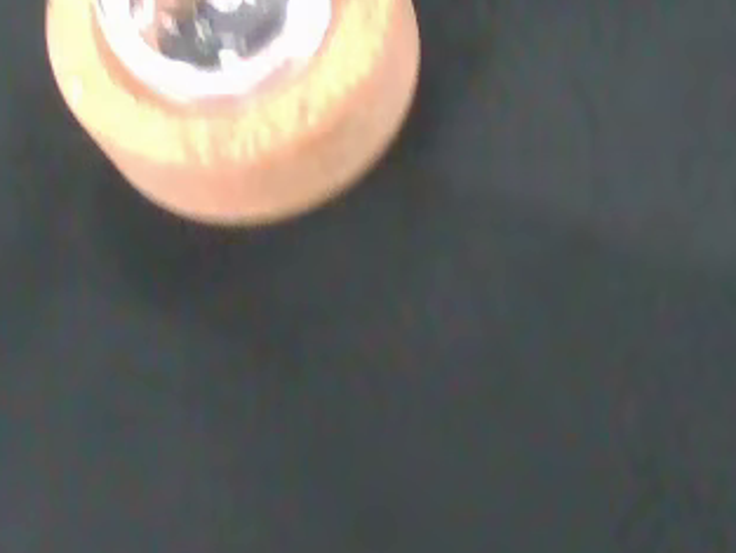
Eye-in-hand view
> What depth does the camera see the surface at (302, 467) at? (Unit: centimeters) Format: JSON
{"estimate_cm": 30.1}
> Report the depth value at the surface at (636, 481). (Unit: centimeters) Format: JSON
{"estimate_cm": 28.8}
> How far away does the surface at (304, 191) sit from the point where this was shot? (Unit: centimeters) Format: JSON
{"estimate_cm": 31.5}
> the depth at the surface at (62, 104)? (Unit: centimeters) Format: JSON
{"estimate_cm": 34.1}
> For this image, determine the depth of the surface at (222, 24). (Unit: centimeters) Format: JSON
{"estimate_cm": 29.7}
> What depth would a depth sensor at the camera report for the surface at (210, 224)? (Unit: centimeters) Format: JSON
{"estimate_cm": 32.3}
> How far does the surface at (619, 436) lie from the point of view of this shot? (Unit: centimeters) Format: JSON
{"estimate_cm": 29.1}
